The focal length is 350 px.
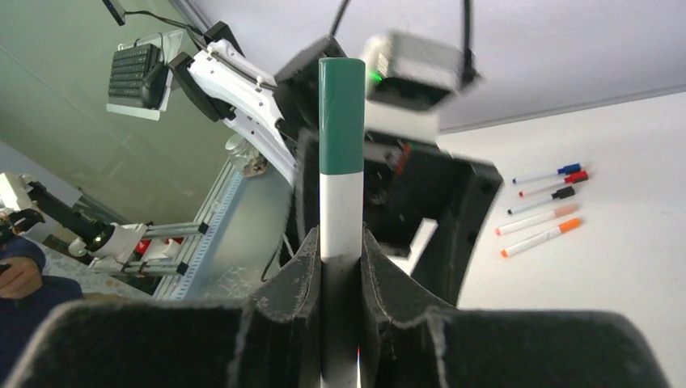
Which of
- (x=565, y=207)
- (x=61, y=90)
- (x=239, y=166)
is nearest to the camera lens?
(x=565, y=207)

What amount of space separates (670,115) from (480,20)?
347 mm

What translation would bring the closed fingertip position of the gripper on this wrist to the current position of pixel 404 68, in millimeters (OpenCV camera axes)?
(30, -79, 22)

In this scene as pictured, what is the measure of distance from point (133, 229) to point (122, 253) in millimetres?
78

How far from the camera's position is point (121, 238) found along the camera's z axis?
1.018m

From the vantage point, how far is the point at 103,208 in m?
1.967

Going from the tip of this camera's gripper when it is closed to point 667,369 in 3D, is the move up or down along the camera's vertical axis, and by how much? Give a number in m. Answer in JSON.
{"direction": "down", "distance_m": 0.180}

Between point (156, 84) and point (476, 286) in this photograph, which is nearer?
point (476, 286)

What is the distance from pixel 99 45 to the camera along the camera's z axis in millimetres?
1250

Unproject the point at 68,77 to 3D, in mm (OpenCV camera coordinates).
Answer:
(-1107, -467, 1377)

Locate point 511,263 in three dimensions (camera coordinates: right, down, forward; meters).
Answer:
(0.256, 0.107, 0.537)

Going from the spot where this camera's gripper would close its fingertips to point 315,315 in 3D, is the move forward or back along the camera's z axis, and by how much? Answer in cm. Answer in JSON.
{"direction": "back", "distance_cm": 7.2}

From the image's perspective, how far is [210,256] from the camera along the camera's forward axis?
0.880 meters

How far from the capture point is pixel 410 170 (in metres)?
0.212

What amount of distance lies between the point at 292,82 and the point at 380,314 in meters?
0.224

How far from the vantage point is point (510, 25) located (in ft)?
2.045

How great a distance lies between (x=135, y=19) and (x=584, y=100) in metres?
1.074

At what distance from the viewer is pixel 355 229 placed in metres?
0.104

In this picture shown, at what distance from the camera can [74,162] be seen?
1763 millimetres

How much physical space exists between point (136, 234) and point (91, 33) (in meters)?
0.755

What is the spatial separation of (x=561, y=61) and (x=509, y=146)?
18.3 cm

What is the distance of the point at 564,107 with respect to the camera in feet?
2.292

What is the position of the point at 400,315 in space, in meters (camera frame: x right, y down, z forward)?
(0.010, 0.023, 0.066)

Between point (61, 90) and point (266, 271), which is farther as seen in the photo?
point (61, 90)

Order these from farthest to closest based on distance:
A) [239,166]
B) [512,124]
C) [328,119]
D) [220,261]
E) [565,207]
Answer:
[239,166] > [220,261] > [512,124] > [565,207] > [328,119]

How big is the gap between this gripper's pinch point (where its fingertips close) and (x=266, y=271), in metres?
0.652

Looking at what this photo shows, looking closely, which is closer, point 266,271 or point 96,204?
point 266,271
